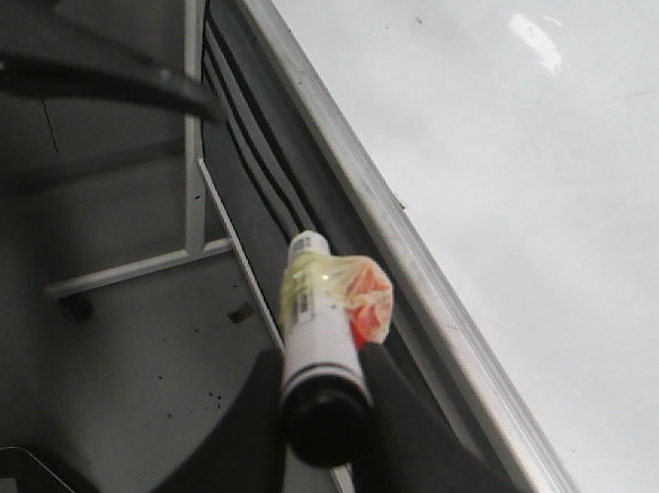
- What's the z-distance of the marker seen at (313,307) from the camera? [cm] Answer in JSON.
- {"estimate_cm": 11.2}
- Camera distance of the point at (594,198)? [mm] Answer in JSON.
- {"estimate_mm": 263}
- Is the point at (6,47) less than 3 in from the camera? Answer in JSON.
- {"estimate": false}
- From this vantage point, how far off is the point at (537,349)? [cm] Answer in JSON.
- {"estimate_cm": 27.5}
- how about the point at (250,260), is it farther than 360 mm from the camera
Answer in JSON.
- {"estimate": true}
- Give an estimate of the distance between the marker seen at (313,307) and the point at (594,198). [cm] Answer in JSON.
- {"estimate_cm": 20.2}
